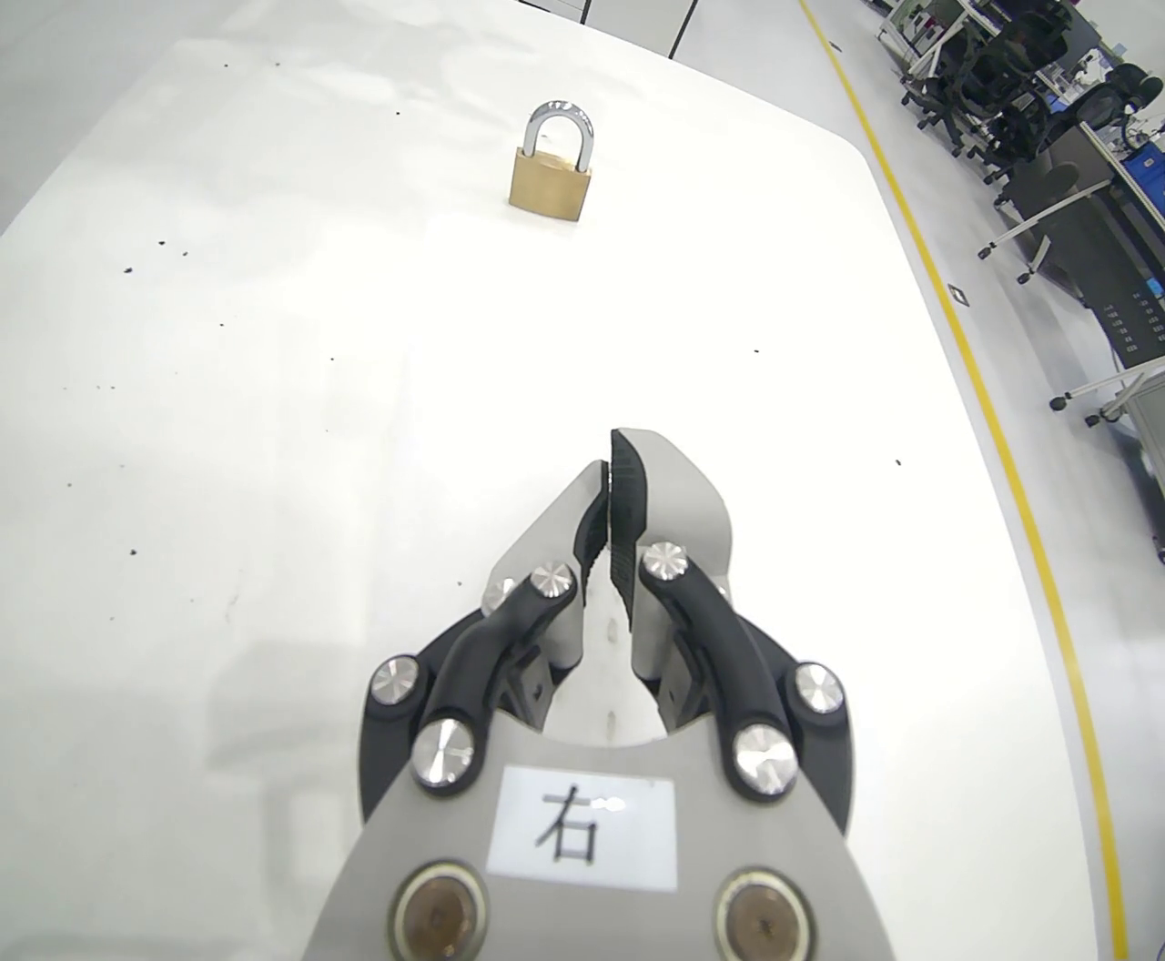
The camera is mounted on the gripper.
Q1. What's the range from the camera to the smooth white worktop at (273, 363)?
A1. Roughly 18.5 cm

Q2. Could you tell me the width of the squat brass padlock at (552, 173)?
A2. Roughly 4.4 cm

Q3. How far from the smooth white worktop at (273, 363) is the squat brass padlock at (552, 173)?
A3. Roughly 18.4 cm

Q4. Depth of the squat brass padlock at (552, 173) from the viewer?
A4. Roughly 25.1 cm

